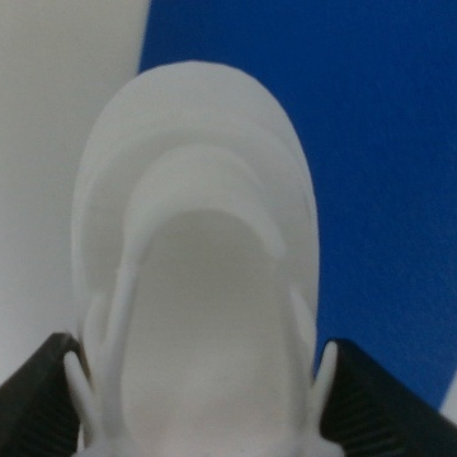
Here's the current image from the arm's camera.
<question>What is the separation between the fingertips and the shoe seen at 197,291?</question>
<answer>1.9cm</answer>
